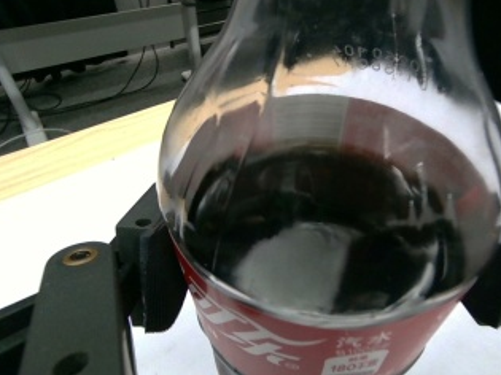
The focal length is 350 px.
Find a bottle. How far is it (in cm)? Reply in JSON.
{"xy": [334, 178], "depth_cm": 6.3}
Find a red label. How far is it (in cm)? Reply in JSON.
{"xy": [271, 347], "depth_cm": 6.9}
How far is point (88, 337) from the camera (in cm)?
5.4
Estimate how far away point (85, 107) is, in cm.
155.8
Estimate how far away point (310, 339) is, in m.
0.064
